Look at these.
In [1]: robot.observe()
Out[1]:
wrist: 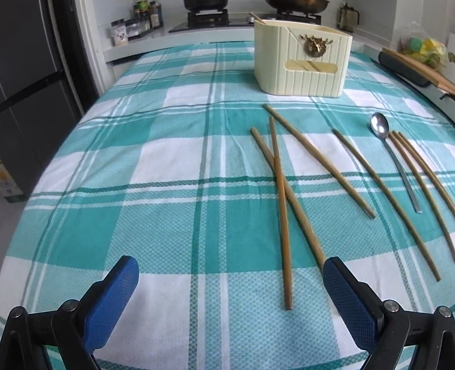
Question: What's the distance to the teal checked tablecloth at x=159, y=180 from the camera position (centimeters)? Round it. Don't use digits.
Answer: Twenty-two centimetres.

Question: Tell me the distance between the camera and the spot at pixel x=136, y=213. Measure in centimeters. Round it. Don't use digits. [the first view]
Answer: Nineteen centimetres.

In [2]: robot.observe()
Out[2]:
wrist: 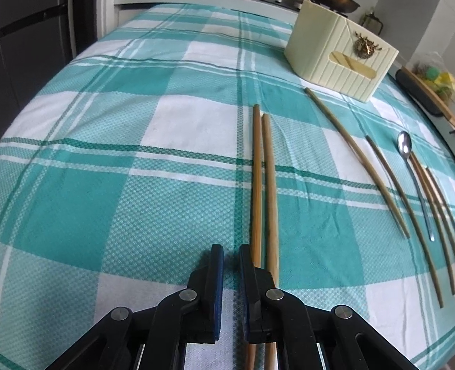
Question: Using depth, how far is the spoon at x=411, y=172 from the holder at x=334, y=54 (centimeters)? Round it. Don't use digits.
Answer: Twenty centimetres.

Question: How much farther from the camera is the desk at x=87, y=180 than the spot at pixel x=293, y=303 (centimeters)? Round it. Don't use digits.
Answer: Seven centimetres.

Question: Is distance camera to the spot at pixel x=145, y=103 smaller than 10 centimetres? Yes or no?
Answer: No.

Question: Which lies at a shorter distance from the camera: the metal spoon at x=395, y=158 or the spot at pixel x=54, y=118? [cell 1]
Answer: The metal spoon at x=395, y=158.

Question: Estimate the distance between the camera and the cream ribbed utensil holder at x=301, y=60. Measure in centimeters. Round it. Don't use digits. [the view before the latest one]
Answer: Thirty centimetres.

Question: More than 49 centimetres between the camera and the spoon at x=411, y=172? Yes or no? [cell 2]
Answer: No.

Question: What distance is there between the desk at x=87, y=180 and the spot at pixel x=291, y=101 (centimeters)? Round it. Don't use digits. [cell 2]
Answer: Twenty-three centimetres.

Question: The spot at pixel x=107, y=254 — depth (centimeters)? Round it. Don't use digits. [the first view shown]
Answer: Sixteen centimetres.

